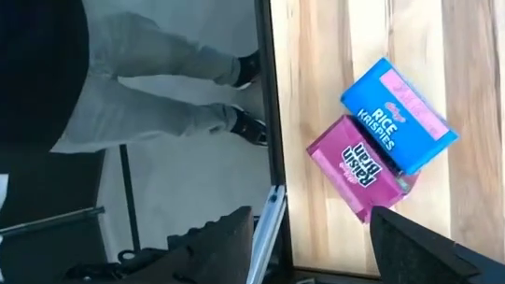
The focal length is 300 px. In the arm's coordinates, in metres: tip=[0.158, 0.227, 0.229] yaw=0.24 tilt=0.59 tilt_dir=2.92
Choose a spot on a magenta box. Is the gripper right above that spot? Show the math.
Magenta box: pixel (356, 167)
Where the gripper would land: (384, 179)
Error right in the picture ≈ -0.019 m
Error up in the picture ≈ 0.008 m
Picture right, in the arm's axes = (cos(yaw), sin(yaw)) = (cos(0.24), sin(0.24)) = (0.971, 0.238)
Picture up, in the arm's axes = (-sin(yaw), cos(yaw)) = (-0.238, 0.971)
Move = error right × picture right + error up × picture up = -0.019 × (0.971, 0.238) + 0.008 × (-0.238, 0.971) = (-0.020, 0.003) m
Target = tip + move = (0.158, 0.227) + (-0.020, 0.003) = (0.138, 0.230) m
Distance to move = √((-0.020)² + 0.003²) = 0.02022 m
Lined up (within 0.02 m)? 0.02022 ≥ 0.02, so no
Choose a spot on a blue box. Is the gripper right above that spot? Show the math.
Blue box: pixel (399, 115)
Where the gripper would land: (384, 179)
Error right in the picture ≈ 0.009 m
Error up in the picture ≈ 0.043 m
Picture right, in the arm's axes = (cos(yaw), sin(yaw)) = (cos(0.24), sin(0.24)) = (0.971, 0.238)
Picture up, in the arm's axes = (-sin(yaw), cos(yaw)) = (-0.238, 0.971)
Move = error right × picture right + error up × picture up = 0.009 × (0.971, 0.238) + 0.043 × (-0.238, 0.971) = (-0.001, 0.044) m
Target = tip + move = (0.158, 0.227) + (-0.001, 0.044) = (0.157, 0.271) m
Distance to move = √((-0.001)² + 0.044²) = 0.044 m
Lined up (within 0.02 m)? 0.044 ≥ 0.02, so no
